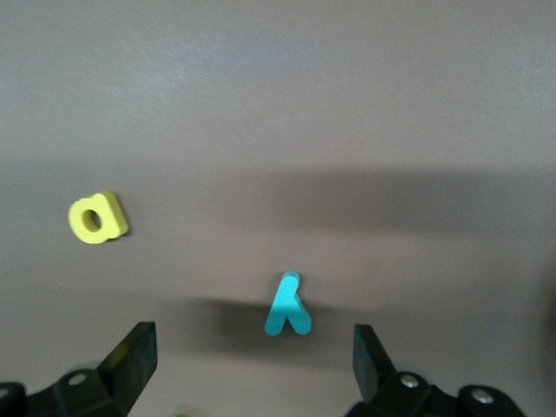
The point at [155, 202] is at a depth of 17.4 centimetres.
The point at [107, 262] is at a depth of 18.3 centimetres.
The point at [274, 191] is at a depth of 16.7 centimetres.
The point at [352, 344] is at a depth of 18.0 centimetres.
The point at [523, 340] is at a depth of 17.0 centimetres.
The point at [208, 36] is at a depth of 15.4 centimetres.
